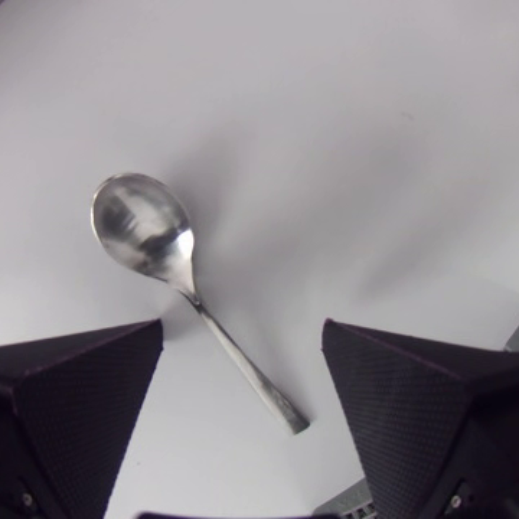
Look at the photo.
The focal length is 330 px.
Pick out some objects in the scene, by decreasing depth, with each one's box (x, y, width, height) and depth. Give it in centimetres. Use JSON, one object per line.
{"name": "gray plastic basket", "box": [314, 479, 64, 40], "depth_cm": 13.8}
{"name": "silver metal spoon", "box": [91, 173, 219, 261], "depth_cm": 9.4}

